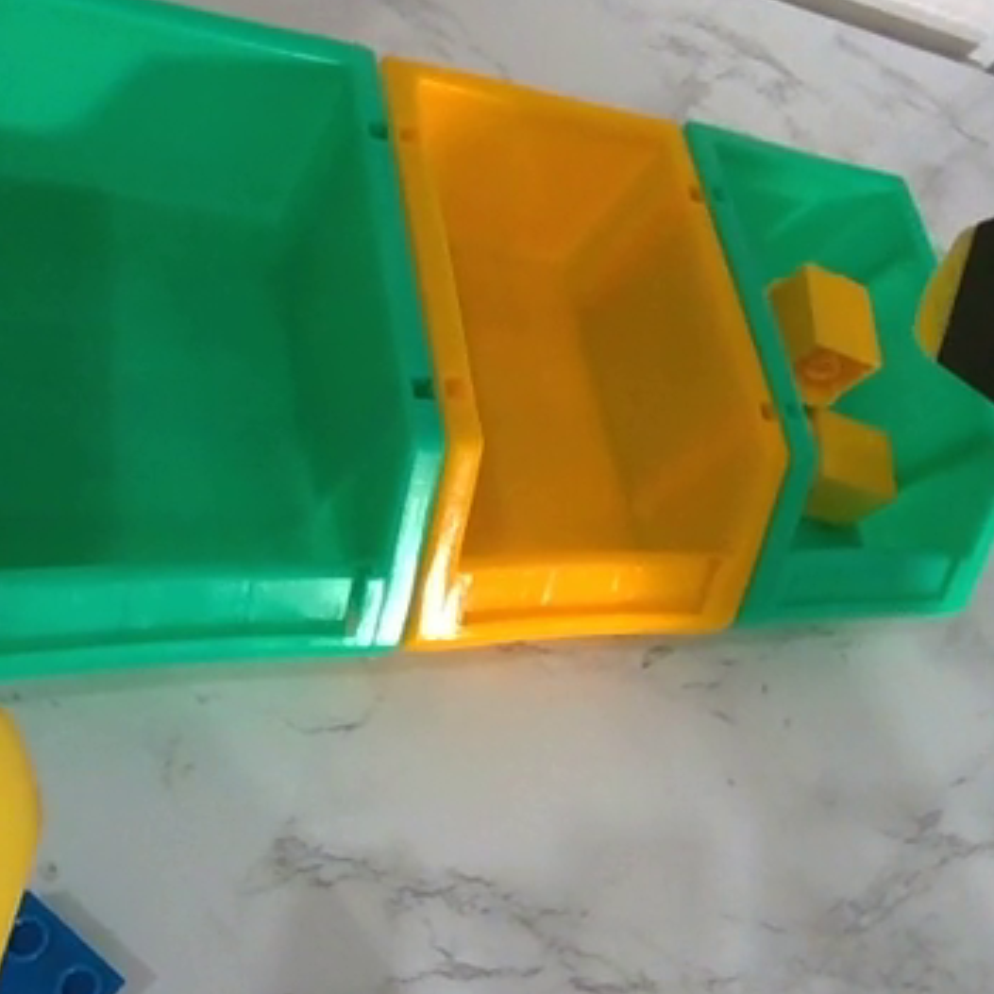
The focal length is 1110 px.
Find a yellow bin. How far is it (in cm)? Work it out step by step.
Position in the image: (615, 465)
Endpoints: (577, 103), (601, 632)
Size in the image = sqrt((601 - 577)^2 + (632 - 103)^2) = 530 px
Actual size: about 18.2 cm
Distance = focal length * actual size / size in the image = 1110 * 18.2 / 530 = 38.1 cm
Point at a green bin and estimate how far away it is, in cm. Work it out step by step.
Position in the image: (179, 429)
Endpoints: (171, 663), (198, 12)
Size in the image = sqrt((198 - 171)^2 + (663 - 12)^2) = 652 px
Actual size: about 18.4 cm
Distance = focal length * actual size / size in the image = 1110 * 18.4 / 652 = 31.3 cm
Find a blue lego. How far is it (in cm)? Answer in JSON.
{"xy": [55, 986], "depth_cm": 24.2}
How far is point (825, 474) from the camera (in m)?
0.431
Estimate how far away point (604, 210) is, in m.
0.431
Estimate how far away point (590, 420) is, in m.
0.425
